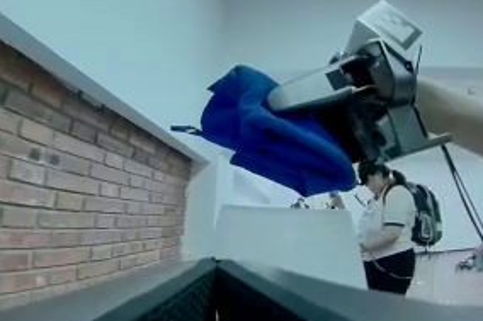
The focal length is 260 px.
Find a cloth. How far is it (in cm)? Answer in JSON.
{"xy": [289, 152], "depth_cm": 21.4}
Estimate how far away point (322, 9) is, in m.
1.934
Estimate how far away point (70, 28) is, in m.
0.597
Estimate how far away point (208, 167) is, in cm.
172.5
